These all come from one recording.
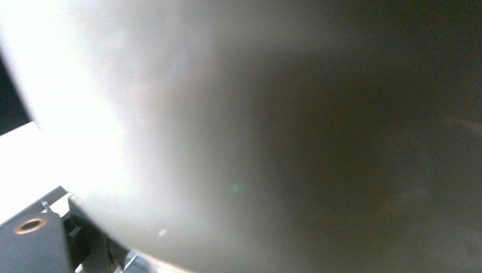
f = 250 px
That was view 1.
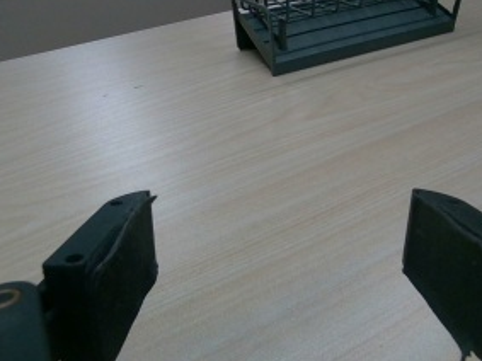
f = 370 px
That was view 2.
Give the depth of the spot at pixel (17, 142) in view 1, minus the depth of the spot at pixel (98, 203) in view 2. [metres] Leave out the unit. 0.135
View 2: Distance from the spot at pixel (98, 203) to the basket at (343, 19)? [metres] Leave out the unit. 0.341
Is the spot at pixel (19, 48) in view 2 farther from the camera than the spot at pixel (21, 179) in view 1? yes
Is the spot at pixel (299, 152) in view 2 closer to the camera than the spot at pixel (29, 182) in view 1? yes
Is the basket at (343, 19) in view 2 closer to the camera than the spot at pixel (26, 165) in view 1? no
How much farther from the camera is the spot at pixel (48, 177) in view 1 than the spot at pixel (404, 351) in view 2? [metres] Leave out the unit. 0.176
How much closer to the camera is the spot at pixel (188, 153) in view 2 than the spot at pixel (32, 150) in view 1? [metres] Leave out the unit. 0.083
